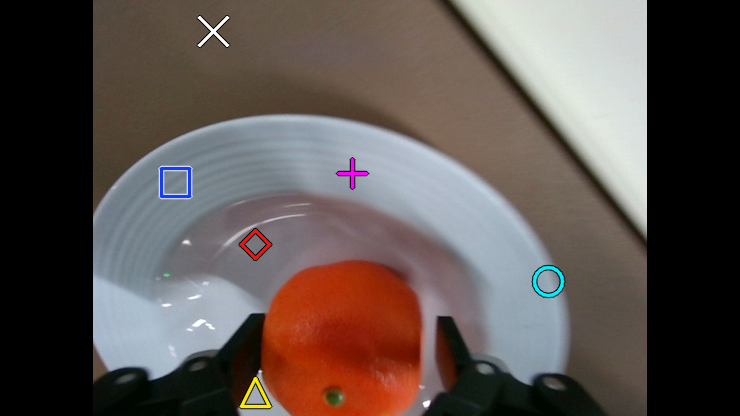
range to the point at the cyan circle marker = 146 mm.
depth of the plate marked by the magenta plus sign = 141 mm.
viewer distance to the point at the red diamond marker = 168 mm.
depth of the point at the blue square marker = 140 mm.
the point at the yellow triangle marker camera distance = 192 mm.
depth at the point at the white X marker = 131 mm.
